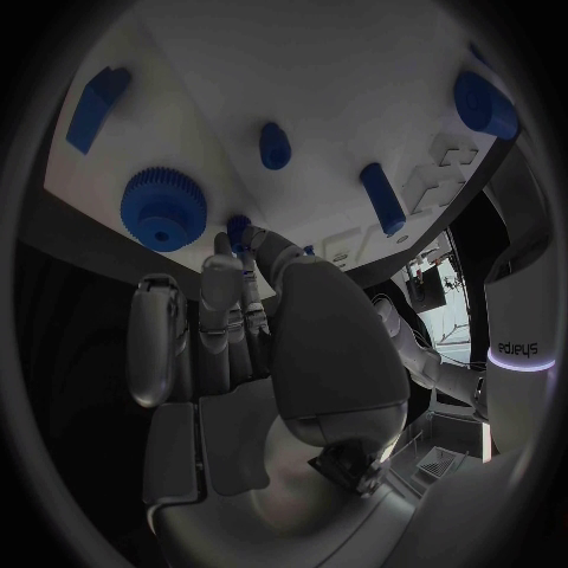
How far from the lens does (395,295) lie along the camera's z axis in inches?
55.70

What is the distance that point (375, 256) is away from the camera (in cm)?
28.9

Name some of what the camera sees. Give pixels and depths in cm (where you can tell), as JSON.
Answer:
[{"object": "board", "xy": [296, 71]}, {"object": "blue cylinder", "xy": [381, 197], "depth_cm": 8.0}, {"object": "blue peg", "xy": [275, 144], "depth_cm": 5.4}, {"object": "blue gear", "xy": [163, 207], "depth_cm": 7.5}]

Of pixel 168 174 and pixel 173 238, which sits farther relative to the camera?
pixel 173 238

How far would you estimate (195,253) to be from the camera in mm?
155

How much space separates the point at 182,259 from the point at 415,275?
206.6 cm

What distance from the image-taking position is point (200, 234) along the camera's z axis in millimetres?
114

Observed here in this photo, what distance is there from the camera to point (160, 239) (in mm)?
90

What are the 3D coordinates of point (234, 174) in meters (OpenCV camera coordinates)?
(-0.029, -0.056, 0.090)

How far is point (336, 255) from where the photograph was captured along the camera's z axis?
22.7 cm

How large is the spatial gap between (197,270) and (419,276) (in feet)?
6.573

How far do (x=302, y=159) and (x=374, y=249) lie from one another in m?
0.224

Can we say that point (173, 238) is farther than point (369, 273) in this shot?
No

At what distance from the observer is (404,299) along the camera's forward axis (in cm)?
136.7

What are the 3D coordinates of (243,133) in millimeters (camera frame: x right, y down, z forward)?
(-17, -54, 57)

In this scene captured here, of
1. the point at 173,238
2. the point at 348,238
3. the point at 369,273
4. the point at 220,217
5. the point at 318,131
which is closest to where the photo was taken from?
the point at 318,131

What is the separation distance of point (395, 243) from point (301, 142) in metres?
0.260

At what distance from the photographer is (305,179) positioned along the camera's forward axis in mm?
89
